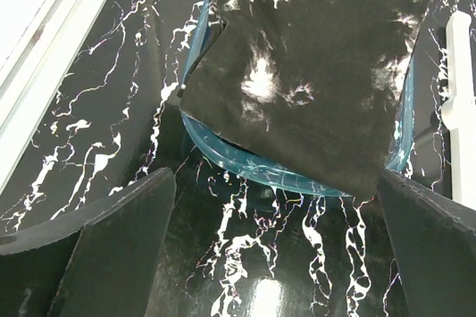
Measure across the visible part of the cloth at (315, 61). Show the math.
Actual span ≈ 20.6 cm
Opposite edges: (210, 24), (401, 92)
Apparent span = √((401 − 210)² + (92 − 24)²) = 203 px
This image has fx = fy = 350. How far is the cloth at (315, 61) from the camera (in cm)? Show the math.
Distance = focal length × actual span ÷ apparent span = 350 × 20.6 ÷ 203 = 35.5 cm
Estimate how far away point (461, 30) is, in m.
0.56
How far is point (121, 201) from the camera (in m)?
0.10
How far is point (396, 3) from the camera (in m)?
0.39
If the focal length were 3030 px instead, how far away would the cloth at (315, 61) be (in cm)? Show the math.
Distance = focal length × actual span ÷ apparent span = 3030 × 20.6 ÷ 203 = 307.5 cm
